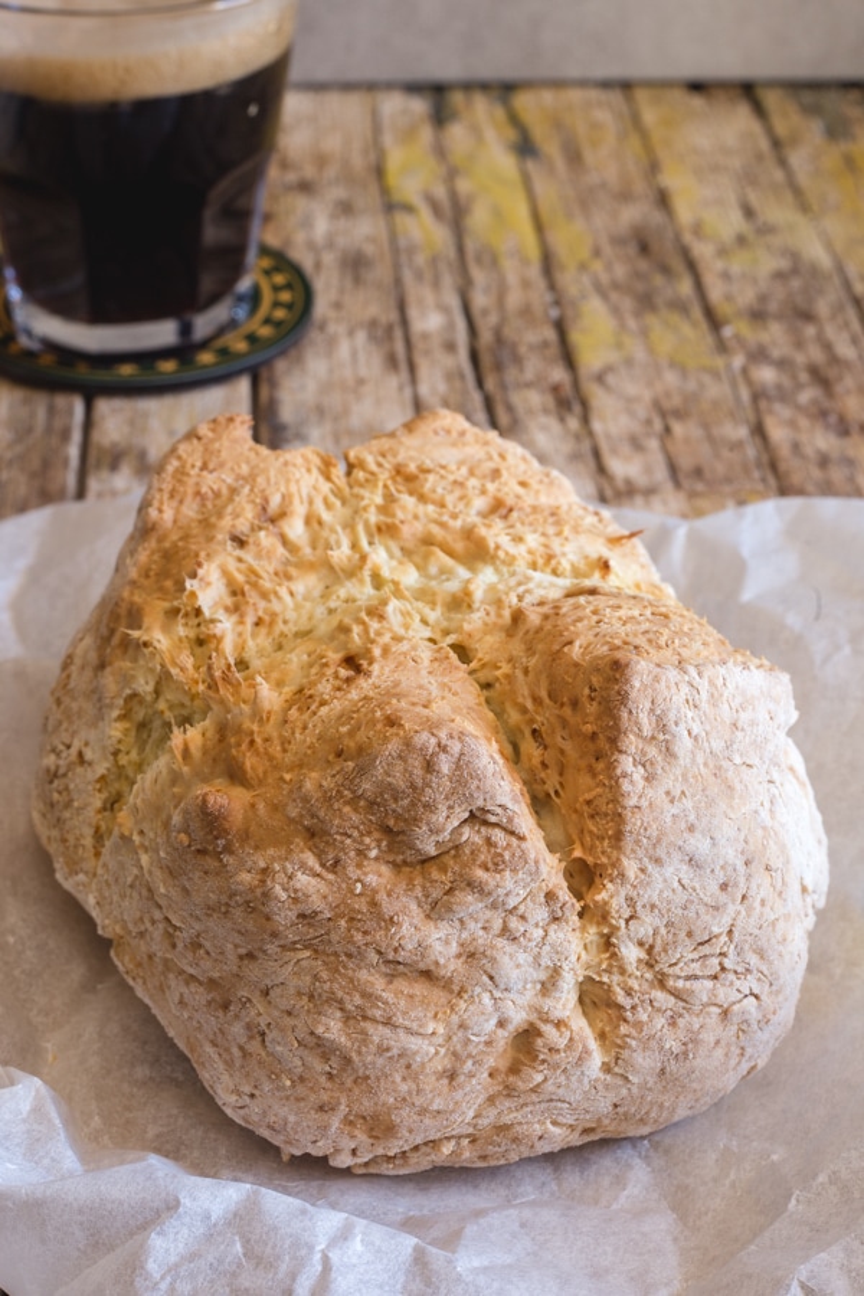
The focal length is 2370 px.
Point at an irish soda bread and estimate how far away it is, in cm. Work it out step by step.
Position in the image: (426, 804)
Edge pixels: (121, 556), (749, 1069)
Span in the image = sqrt((749 - 121)**2 + (1069 - 556)**2) = 811 px
True span ~ 19.0 cm
Distance = focal length * true span / span in the image = 2370 * 19.0 / 811 = 55.5 cm
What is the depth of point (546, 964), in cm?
54.5
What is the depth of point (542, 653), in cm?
56.2
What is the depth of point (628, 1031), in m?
0.552
